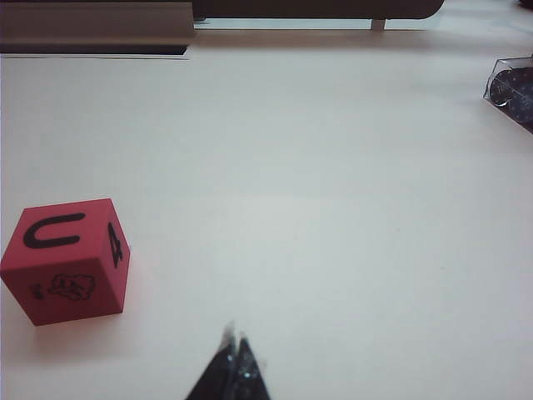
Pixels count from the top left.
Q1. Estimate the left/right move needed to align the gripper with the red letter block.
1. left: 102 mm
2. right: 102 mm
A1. 1.

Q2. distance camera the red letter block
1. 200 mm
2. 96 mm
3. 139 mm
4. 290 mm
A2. 1.

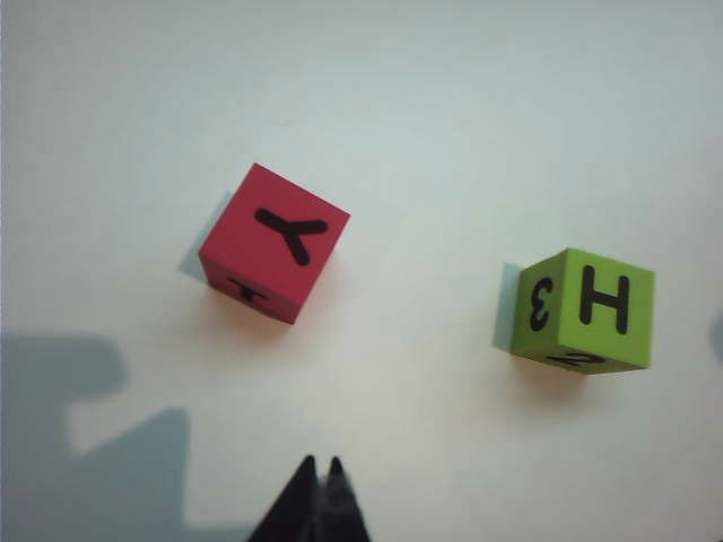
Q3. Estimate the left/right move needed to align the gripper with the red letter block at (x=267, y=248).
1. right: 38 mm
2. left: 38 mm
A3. 2.

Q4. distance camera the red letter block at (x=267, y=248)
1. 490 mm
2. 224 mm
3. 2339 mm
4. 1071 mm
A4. 2.

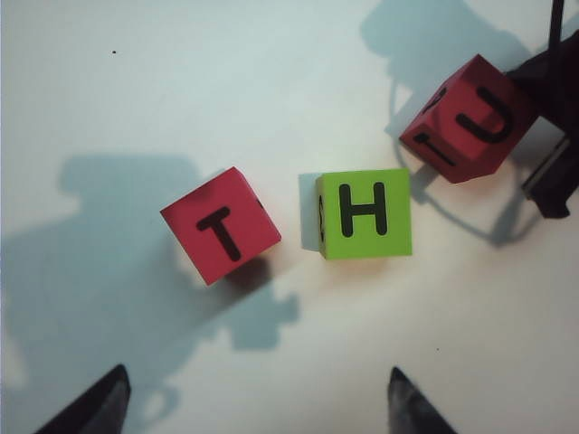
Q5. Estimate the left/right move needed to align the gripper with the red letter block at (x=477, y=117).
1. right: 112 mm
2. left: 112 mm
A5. 1.

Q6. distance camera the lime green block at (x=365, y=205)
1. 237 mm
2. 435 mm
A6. 1.

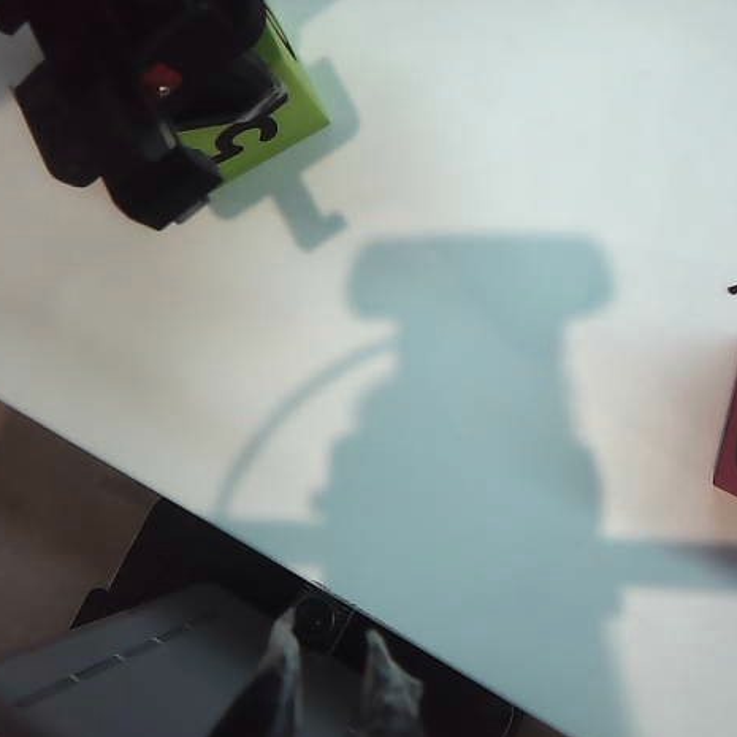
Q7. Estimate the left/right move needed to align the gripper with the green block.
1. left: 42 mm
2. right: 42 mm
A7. 1.

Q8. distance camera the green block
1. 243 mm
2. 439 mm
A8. 1.

